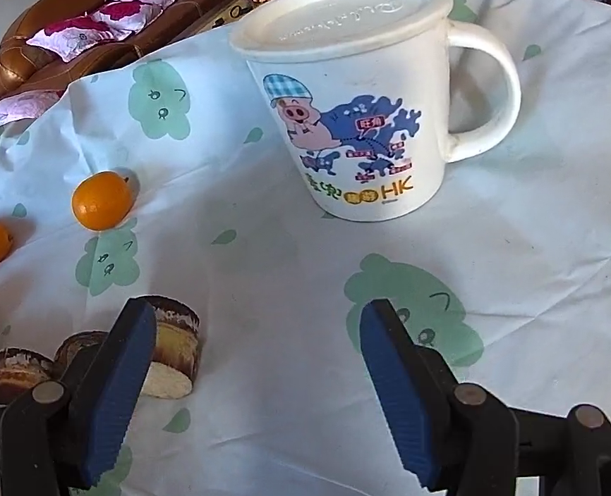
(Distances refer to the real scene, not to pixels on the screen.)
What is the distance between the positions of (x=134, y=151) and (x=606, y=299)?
0.285 metres

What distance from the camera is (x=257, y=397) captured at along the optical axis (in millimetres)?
158

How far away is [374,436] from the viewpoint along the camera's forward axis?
0.137 m

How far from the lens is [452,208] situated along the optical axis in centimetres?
19.8

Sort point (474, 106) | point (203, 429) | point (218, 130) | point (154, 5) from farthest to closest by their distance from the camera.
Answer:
point (154, 5), point (218, 130), point (474, 106), point (203, 429)

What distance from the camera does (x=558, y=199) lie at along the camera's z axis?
167mm

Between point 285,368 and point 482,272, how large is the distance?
0.088m

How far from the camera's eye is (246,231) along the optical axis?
22.3cm

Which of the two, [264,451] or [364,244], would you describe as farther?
[364,244]

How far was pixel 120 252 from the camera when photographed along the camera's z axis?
23.4cm

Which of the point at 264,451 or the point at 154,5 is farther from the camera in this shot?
the point at 154,5

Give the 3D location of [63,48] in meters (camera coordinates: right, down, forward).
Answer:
(-1.305, -1.071, 1.907)

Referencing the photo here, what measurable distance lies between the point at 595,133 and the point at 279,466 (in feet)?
0.620

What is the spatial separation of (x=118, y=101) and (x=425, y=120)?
21.8 centimetres

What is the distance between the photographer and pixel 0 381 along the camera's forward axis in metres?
0.148

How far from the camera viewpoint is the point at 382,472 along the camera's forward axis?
0.127m

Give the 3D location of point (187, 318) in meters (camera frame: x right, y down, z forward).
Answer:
(-0.047, 0.029, 0.170)

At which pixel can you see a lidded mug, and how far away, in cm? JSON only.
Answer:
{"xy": [357, 106], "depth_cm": 15.4}
